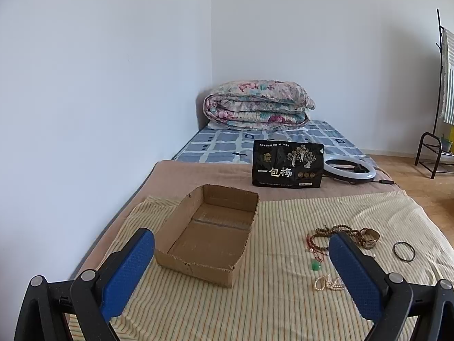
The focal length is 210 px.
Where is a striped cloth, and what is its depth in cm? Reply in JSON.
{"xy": [268, 326], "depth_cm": 27.9}
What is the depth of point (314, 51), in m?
1.56
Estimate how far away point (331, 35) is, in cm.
146.8
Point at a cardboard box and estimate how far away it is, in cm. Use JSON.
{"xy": [203, 239], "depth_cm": 46.5}
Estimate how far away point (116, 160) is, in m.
0.55
